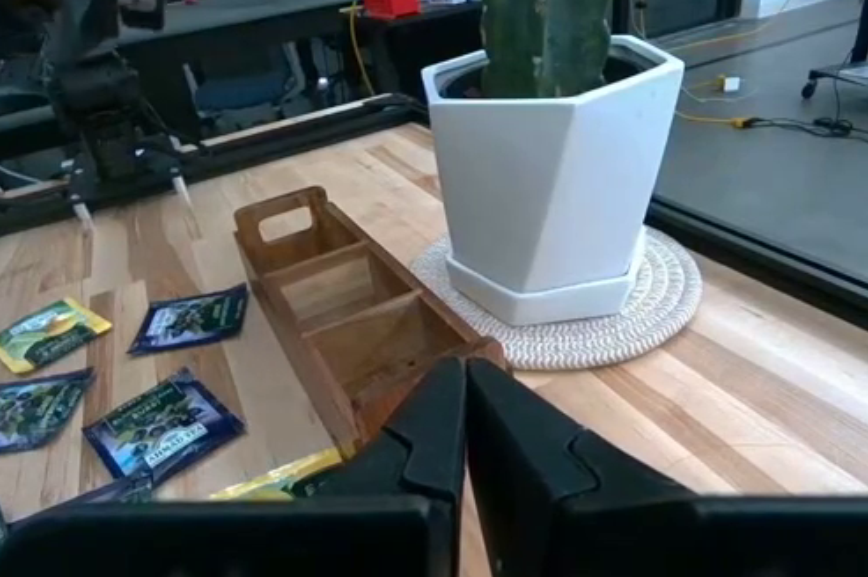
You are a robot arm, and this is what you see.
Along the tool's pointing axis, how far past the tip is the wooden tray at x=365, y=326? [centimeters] Close to 18.2 centimeters.
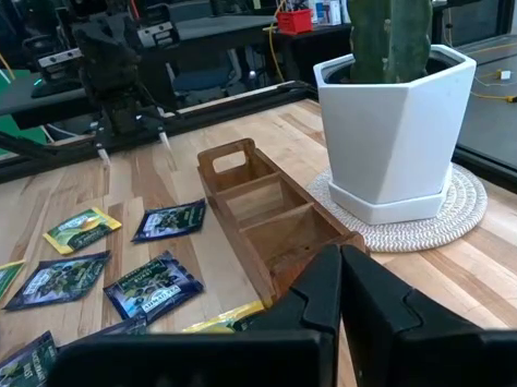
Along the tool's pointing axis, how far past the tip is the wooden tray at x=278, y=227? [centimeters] Close to 18.2 centimeters.
